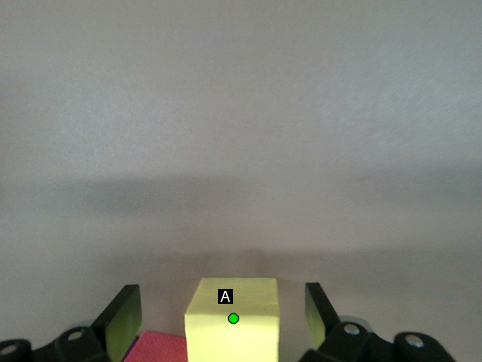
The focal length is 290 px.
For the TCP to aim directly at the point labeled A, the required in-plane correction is 5 millimeters right and 28 millimeters down.
